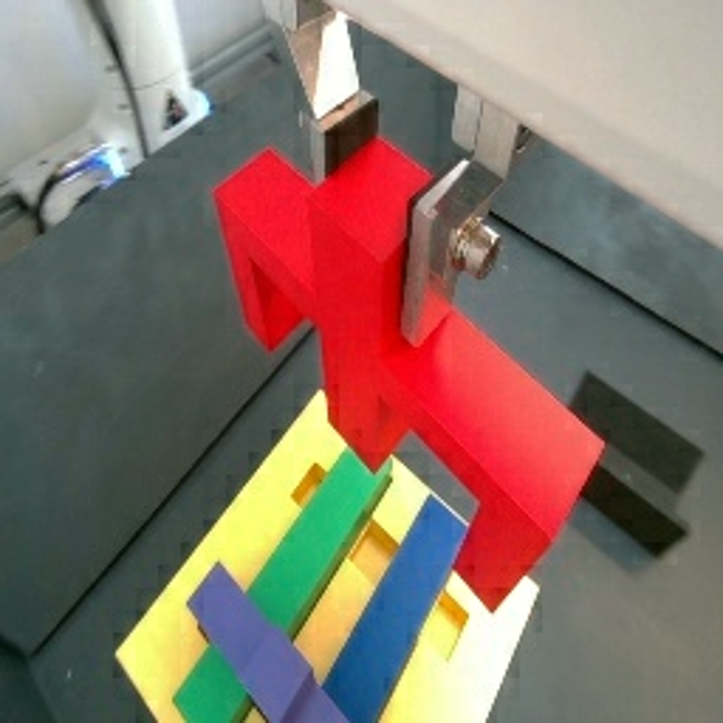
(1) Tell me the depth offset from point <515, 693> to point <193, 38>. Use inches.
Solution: Around 19 inches deeper.
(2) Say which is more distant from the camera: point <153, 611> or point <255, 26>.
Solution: Point <255, 26> is deeper.
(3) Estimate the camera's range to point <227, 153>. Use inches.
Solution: It's 18 inches away.
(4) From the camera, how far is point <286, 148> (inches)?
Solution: It's roughly 20 inches from the lens.
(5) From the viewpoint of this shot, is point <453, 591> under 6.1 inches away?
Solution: Nope
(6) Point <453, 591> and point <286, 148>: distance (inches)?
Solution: roughly 15 inches
